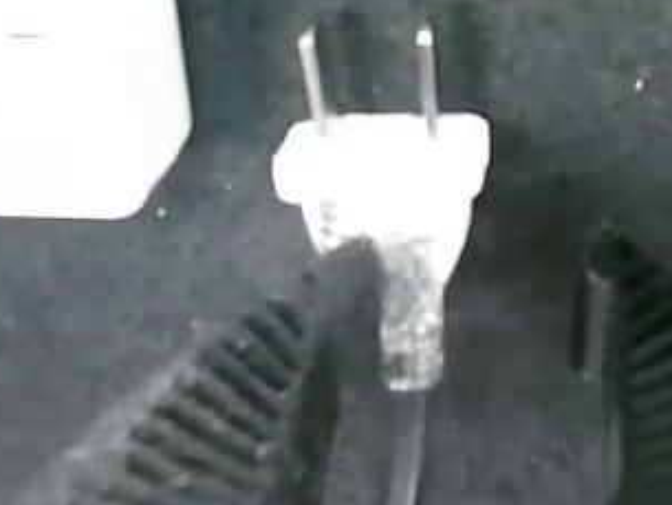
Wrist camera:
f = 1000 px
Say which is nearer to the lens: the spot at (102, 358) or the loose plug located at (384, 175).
The loose plug located at (384, 175) sits closer.
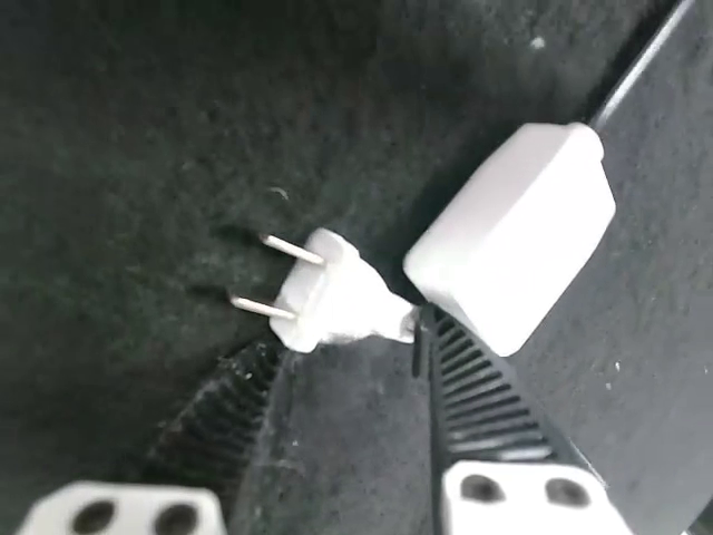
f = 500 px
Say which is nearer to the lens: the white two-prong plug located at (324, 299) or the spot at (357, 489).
The white two-prong plug located at (324, 299) sits closer.
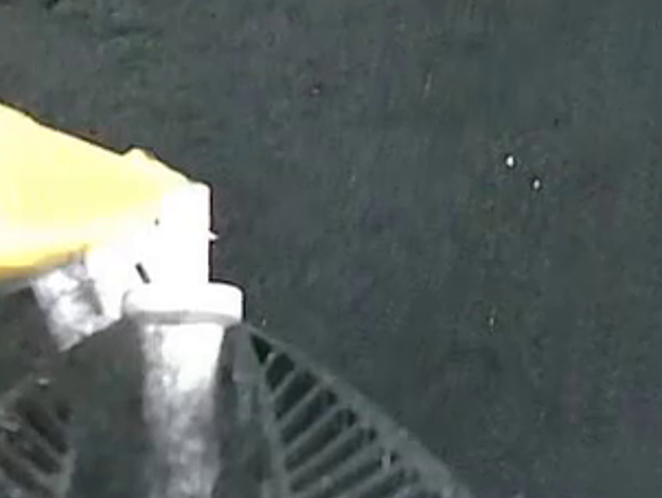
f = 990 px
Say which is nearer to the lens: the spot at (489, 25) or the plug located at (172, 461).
The plug located at (172, 461) sits closer.
